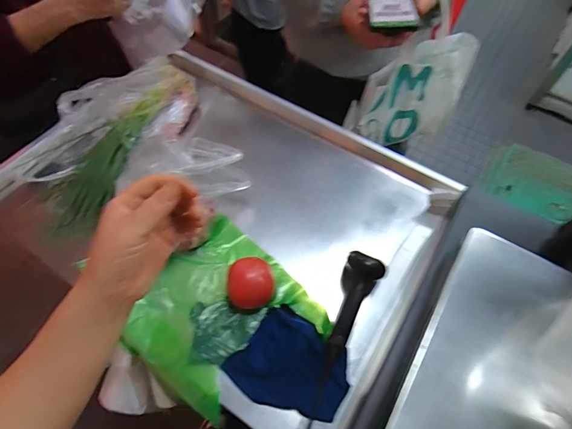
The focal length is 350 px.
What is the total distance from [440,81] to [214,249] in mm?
666

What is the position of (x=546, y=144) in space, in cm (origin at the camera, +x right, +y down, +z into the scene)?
(138.1, -37.4, 188.0)

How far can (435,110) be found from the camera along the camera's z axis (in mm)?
899

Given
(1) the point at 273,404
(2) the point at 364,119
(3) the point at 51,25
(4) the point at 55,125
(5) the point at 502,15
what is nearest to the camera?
(1) the point at 273,404

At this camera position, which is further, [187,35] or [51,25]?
[187,35]

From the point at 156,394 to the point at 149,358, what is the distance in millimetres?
146

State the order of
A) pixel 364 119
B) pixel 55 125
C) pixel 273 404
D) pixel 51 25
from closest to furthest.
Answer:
pixel 273 404
pixel 51 25
pixel 55 125
pixel 364 119

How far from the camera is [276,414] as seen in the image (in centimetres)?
50.0

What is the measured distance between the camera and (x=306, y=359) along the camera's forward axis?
526 millimetres

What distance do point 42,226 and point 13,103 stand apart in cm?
30.2

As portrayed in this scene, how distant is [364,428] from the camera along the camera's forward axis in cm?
40.8

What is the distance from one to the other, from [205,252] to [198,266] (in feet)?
0.10

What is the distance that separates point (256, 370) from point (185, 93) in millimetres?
557

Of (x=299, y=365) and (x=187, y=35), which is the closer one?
(x=299, y=365)

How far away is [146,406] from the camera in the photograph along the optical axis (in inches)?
24.27

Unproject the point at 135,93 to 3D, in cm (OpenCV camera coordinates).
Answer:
(-27.9, -22.4, 65.7)

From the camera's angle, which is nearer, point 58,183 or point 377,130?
point 58,183

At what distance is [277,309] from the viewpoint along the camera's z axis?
21.47 inches

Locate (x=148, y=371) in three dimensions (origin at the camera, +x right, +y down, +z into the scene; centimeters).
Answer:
(-23.7, 27.1, 61.1)

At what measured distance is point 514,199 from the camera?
168.8cm

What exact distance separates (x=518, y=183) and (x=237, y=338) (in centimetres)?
170.6

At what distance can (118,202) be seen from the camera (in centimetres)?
28.3

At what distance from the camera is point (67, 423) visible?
0.31 m
